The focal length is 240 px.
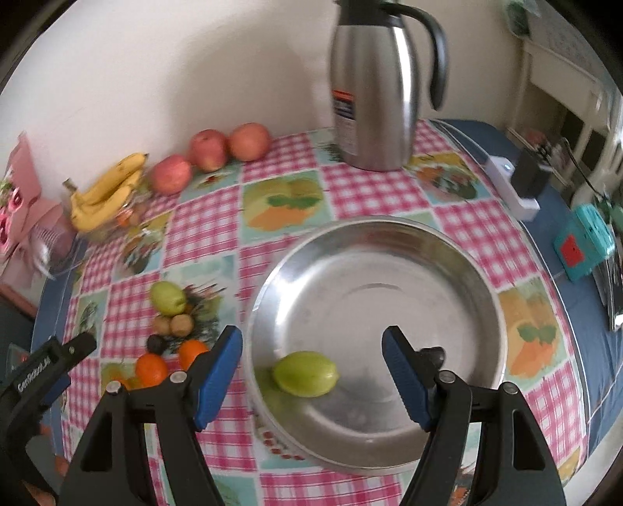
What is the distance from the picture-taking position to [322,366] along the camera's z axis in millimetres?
172

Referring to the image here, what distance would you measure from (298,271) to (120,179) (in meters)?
0.391

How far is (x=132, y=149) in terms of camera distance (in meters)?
0.340

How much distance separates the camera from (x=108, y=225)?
331mm

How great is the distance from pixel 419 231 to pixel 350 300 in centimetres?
9.9

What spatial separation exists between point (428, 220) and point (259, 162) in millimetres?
283

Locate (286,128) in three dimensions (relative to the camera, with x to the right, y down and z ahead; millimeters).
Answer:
(-46, -266, 399)

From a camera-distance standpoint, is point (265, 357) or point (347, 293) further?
point (347, 293)

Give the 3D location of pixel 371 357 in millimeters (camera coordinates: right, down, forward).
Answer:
(54, 81, 199)

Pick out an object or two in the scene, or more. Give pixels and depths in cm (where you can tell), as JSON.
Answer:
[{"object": "steel thermos jug", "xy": [374, 90], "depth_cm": 22.1}, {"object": "teal power strip", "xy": [584, 249]}, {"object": "steel bowl", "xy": [374, 226], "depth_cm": 23.4}]

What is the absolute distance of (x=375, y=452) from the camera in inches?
5.62

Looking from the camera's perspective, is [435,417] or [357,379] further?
[357,379]

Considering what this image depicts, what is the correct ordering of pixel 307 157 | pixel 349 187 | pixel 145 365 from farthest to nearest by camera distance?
pixel 307 157, pixel 349 187, pixel 145 365

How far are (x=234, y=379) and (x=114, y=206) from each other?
365 mm

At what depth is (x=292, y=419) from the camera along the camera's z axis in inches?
6.49

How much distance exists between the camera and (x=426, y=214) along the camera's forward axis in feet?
0.870

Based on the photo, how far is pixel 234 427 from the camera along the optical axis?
0.180m

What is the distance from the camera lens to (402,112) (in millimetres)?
242
